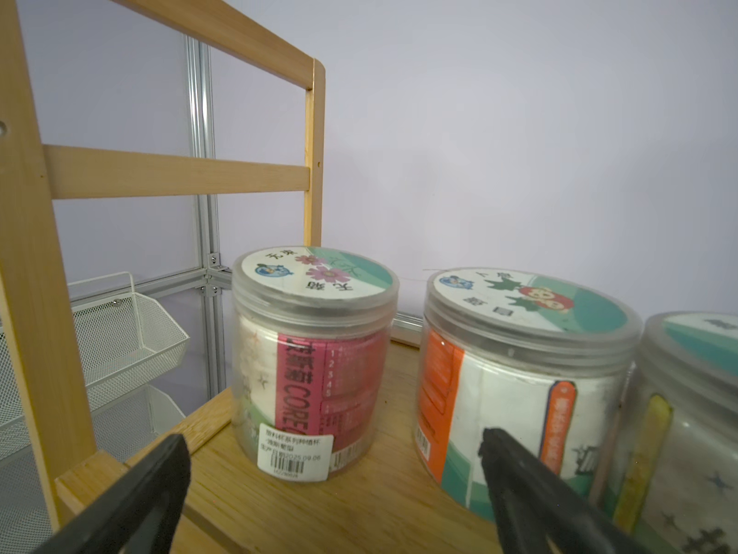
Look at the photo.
- delta to the orange-labelled jar located at (x=519, y=383) (gripper frame) (inches; use signs: + is right and up and forward): (2.7, 0.1, 0.9)
- end effector lateral offset to the pink-labelled jar located at (x=312, y=364) (inches; count right as positive): -0.4
- depth reading for the pink-labelled jar located at (x=312, y=364) (inches): 5.1
